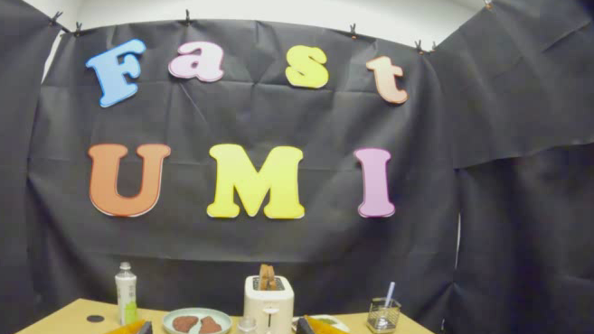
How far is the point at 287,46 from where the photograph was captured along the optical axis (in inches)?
49.17

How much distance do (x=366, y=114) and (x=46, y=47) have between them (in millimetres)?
1497

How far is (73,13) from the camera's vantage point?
41.63 inches

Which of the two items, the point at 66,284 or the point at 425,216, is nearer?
the point at 66,284

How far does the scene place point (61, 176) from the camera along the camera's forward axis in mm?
810

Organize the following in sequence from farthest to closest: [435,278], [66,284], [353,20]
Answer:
1. [353,20]
2. [435,278]
3. [66,284]

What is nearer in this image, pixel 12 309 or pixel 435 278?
pixel 12 309

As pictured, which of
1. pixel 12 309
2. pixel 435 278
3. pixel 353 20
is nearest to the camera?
pixel 12 309

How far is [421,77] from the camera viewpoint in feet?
4.505

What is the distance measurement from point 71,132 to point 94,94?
0.221 m

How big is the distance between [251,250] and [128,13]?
1490mm

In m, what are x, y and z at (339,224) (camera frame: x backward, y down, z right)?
(-1.056, 0.236, 0.162)

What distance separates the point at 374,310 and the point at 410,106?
102.7 centimetres

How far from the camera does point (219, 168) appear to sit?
40.02 inches

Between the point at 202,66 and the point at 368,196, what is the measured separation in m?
0.902

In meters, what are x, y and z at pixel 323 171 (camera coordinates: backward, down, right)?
(-1.104, 0.016, 0.100)

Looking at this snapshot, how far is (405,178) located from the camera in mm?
1192

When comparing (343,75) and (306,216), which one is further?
(343,75)

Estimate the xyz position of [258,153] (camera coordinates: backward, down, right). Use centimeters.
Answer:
(-106.8, -5.6, -14.1)

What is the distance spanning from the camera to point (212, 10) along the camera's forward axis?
4.106ft

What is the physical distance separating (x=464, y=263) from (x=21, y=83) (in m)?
2.066

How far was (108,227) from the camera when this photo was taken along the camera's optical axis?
0.837 meters

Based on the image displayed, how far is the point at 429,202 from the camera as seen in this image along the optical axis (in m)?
1.180
